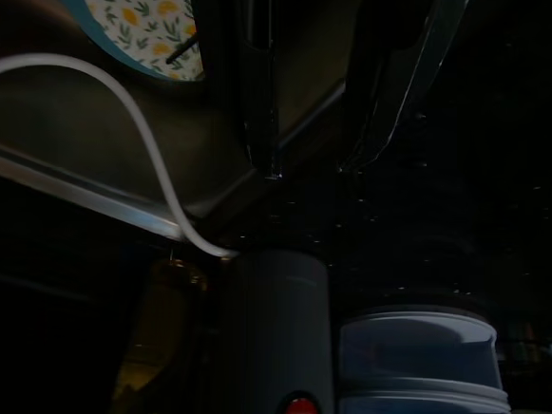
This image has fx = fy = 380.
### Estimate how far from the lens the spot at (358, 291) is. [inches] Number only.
19.4

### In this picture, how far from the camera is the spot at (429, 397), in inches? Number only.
16.6

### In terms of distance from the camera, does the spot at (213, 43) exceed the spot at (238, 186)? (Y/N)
N

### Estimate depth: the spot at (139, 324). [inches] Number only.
16.7

